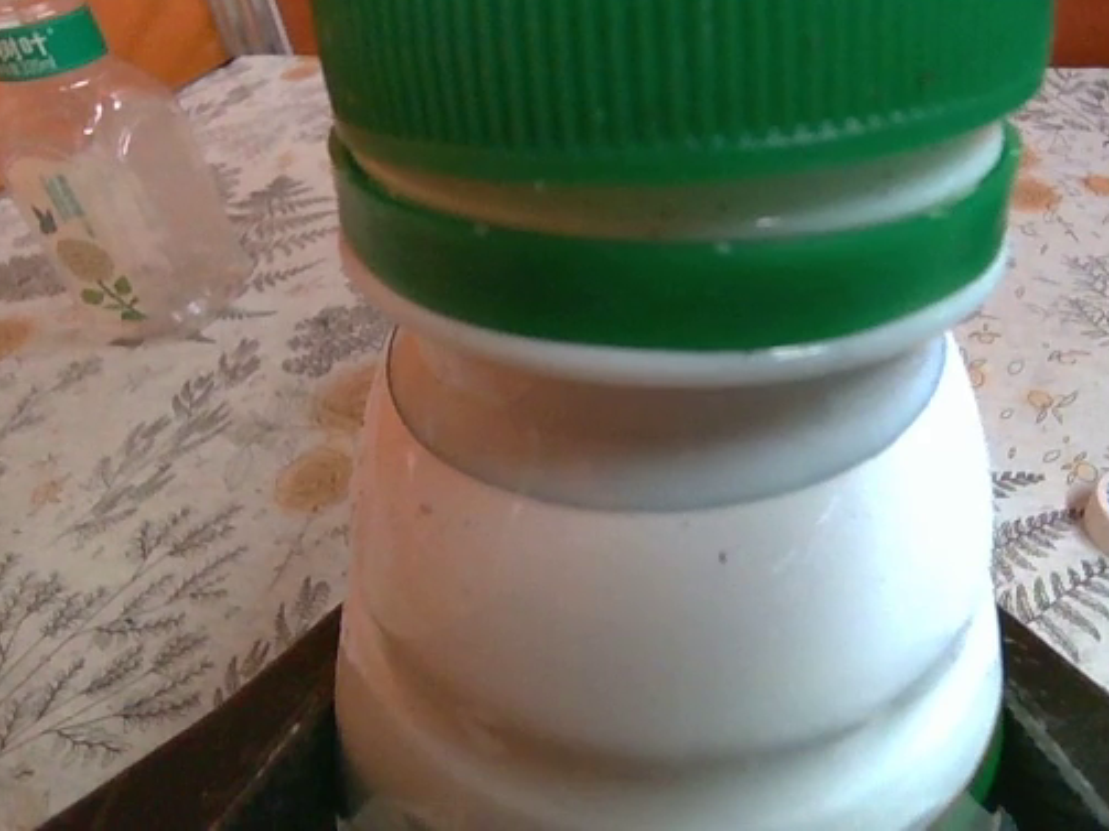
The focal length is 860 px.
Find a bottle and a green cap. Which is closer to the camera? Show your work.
Bottle: at (87, 137), depth: about 31.9 cm
Green cap: at (704, 5), depth: about 4.2 cm
Compare the depths: 4.2 < 31.9
Closer to the camera: green cap
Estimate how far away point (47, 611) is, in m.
0.258
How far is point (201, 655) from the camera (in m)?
0.241
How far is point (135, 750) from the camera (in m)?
0.220
